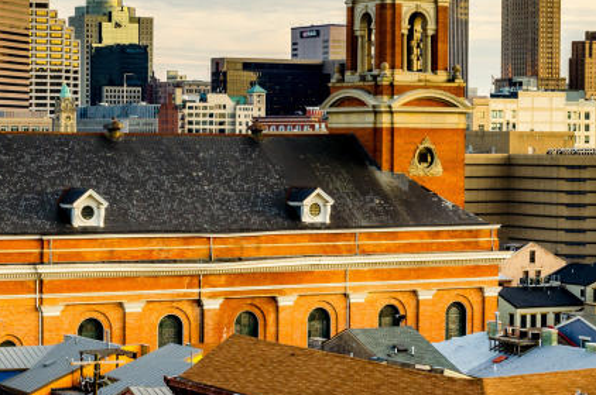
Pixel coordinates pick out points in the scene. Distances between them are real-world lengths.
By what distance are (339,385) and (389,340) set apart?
89.9 feet

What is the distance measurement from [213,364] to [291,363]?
12.0 ft

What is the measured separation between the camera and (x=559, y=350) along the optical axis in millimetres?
65905

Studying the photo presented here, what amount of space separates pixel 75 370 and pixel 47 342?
13201 mm

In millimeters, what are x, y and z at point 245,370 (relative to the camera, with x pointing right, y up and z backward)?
(-1843, -6009, -55837)

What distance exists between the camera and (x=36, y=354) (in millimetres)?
72993

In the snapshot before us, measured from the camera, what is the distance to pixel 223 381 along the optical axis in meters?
55.5

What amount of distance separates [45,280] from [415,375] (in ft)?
112

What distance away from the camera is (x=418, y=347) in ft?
251

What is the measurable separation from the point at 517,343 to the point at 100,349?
18.5 metres

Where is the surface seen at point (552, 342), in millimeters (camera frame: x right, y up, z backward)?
(10927, -6206, -69223)

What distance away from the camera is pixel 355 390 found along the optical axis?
5048 cm

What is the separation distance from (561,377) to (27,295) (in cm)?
3741

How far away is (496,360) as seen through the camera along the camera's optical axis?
69.3 meters

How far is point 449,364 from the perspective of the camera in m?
71.6

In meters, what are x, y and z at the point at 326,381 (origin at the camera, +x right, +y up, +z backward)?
(0.93, -5.97, -52.18)

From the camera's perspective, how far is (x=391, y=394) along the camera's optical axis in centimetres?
4916

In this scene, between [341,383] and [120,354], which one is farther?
[120,354]

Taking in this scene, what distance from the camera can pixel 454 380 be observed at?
1887 inches
